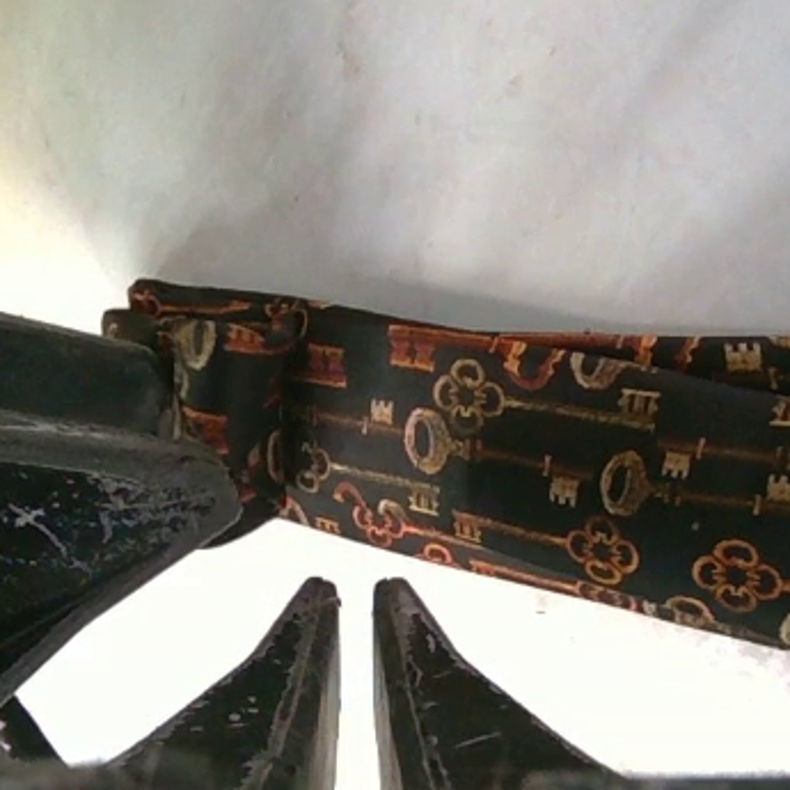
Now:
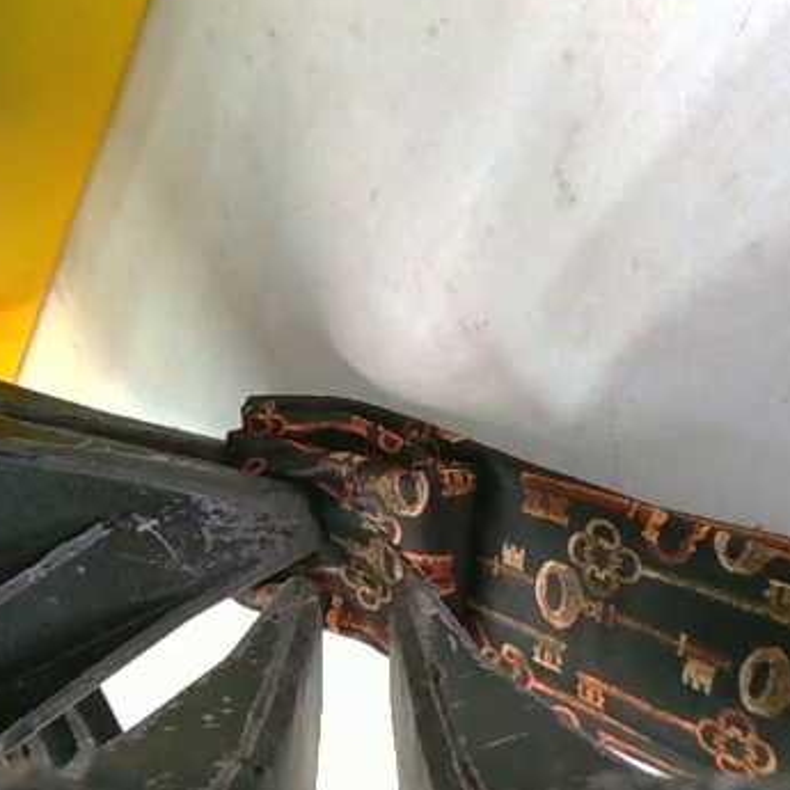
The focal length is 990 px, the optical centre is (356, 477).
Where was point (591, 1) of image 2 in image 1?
out of view
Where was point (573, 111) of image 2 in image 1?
out of view
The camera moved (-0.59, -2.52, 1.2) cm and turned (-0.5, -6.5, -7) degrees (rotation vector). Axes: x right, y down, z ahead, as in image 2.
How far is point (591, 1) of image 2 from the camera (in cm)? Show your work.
Same point in image 1: out of view, so can't triangulate
Depth by eye ~ 13.9 cm
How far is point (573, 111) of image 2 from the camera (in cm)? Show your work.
Same point in image 1: out of view, so can't triangulate
Depth by eye ~ 14.4 cm
